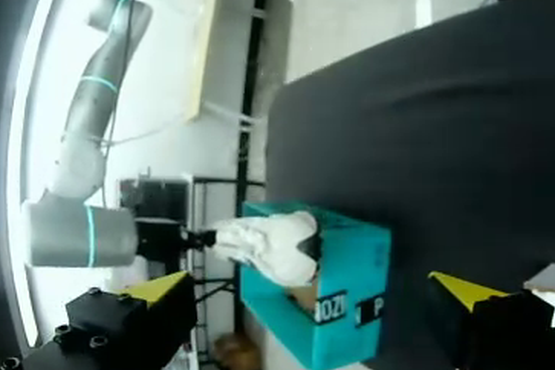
From the image, the width of the shoe near x=279, y=246 is estimated at 9.0 cm.
